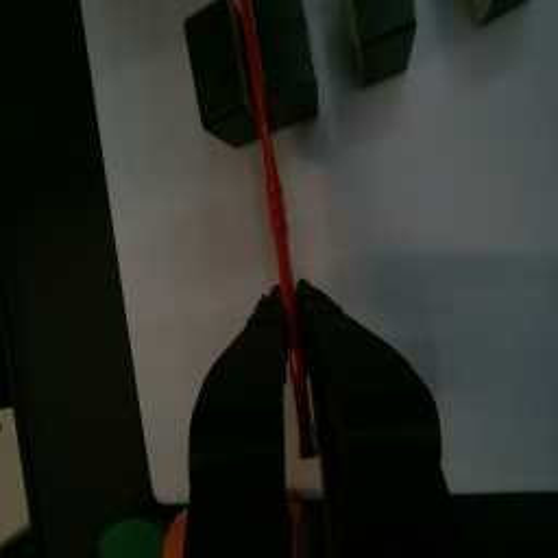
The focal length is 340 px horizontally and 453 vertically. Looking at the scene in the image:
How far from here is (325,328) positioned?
106 millimetres

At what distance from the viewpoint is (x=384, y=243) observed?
0.17m

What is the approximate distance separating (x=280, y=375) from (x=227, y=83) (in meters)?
0.09

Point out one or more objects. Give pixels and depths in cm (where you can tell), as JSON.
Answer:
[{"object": "knife", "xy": [273, 199]}, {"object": "block", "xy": [219, 75], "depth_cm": 13.5}]

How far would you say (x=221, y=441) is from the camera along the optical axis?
0.232 ft

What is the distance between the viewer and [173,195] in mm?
192

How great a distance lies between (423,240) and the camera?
0.16m

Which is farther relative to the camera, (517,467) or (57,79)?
(57,79)

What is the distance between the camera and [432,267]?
161mm

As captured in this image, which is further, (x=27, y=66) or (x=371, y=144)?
(x=27, y=66)

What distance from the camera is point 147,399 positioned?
0.678ft

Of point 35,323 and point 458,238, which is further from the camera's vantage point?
point 35,323

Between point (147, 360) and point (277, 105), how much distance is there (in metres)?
0.14

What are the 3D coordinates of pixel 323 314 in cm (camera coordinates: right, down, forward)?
(1.4, 0.9, 11.4)

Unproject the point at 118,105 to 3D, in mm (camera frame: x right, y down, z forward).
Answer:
(-95, -76, 197)

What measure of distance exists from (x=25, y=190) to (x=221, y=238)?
0.14 m

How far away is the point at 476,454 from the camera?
163 mm

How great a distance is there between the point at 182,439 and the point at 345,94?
0.557 feet
